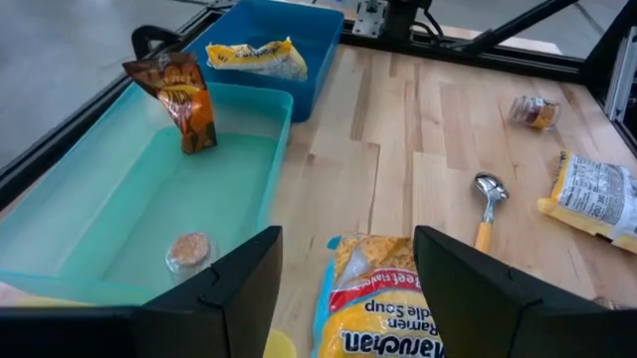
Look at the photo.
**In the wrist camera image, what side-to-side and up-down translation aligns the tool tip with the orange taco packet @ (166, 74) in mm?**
Jog 170 mm to the left and 47 mm up.

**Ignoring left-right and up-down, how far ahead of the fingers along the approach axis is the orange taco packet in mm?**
Around 251 mm to go.

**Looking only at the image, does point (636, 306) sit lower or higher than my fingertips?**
Point (636, 306) is lower in the image.

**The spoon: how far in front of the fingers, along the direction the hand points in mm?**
260 mm in the pointing direction.

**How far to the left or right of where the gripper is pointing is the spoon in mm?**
Should be 189 mm to the right.

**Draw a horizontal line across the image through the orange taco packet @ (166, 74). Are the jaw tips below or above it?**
In the image, the jaw tips are below the orange taco packet @ (166, 74).

